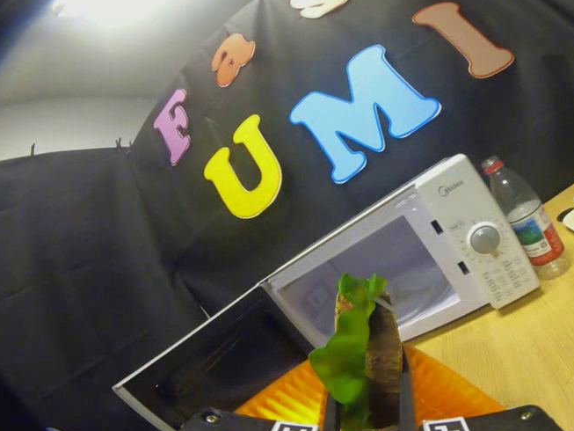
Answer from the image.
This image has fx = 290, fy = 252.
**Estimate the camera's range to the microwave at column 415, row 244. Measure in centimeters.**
About 40.1 centimeters.

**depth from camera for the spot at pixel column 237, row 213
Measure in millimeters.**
I'd say 974 millimeters.

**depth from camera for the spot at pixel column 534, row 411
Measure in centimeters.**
The spot at pixel column 534, row 411 sits about 4.0 centimeters away.

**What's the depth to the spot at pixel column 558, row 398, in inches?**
It's about 4.2 inches away.

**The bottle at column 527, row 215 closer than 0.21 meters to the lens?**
no

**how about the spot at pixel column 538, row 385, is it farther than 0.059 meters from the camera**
yes

